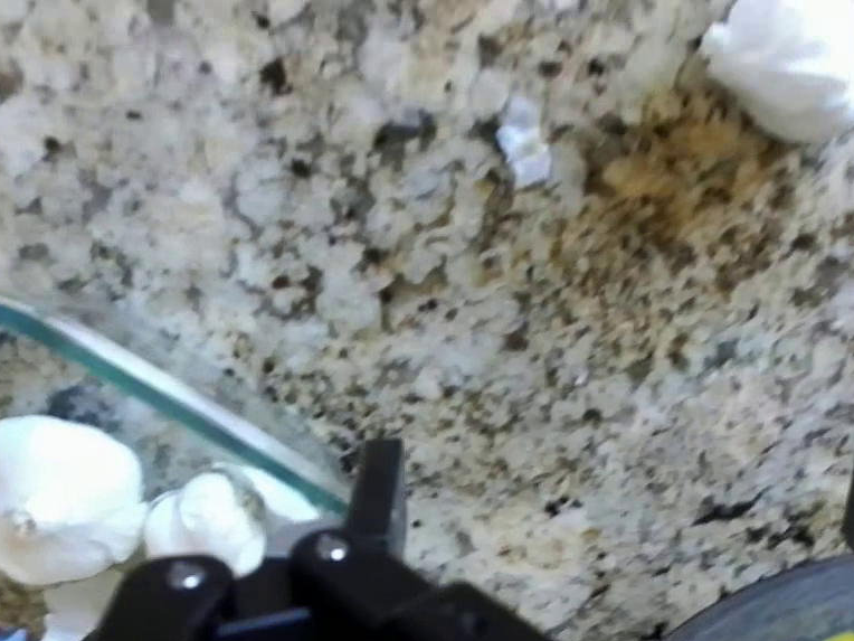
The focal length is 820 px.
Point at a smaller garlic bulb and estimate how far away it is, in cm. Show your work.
Location: (207, 516)
Endpoints: (151, 505), (264, 530)
Size in the image = √((264 - 151)² + (530 - 505)²) = 116 px
True size ≈ 4.1 cm
Distance = focal length × true size / size in the image = 820 × 4.1 / 116 = 29.0 cm
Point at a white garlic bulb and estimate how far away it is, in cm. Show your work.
Location: (48, 510)
Endpoints: (30, 585), (71, 422)
Size in the image = √((71 - 30)² + (585 - 422)²) = 168 px
True size ≈ 5.9 cm
Distance = focal length × true size / size in the image = 820 × 5.9 / 168 = 28.8 cm
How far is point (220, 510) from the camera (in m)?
0.29
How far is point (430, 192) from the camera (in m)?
0.28
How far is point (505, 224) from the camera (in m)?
0.29
